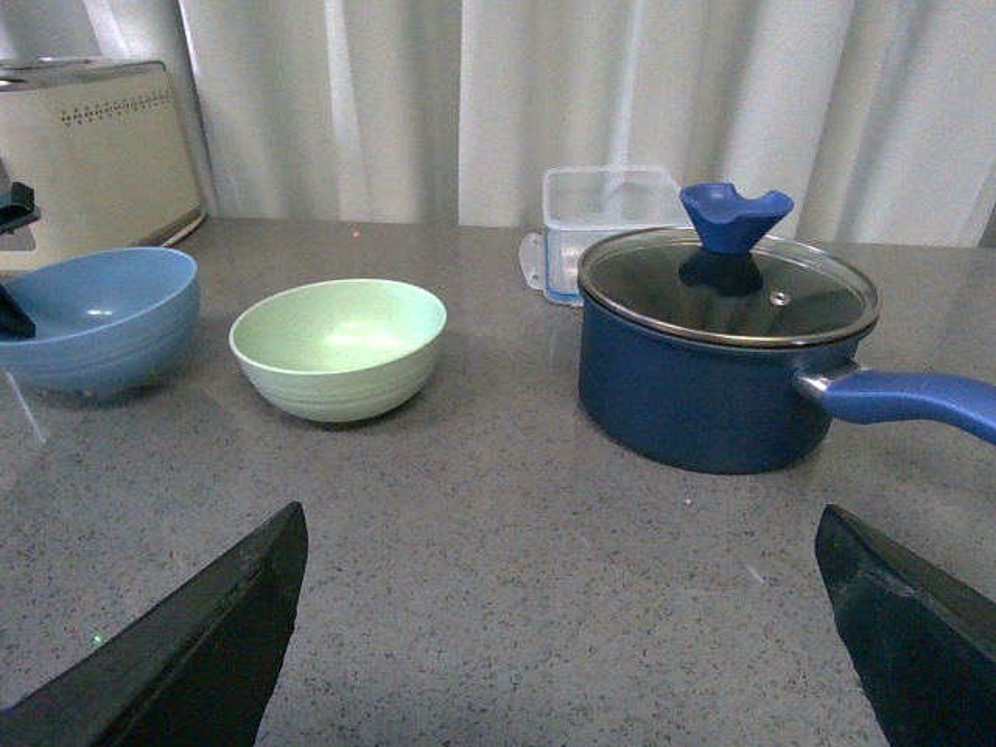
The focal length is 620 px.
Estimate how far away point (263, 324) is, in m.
0.404
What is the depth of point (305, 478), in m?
0.345
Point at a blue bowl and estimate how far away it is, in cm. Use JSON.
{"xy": [119, 330], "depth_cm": 35.1}
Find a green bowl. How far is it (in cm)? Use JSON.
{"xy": [336, 350], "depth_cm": 44.1}
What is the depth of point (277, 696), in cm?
23.6
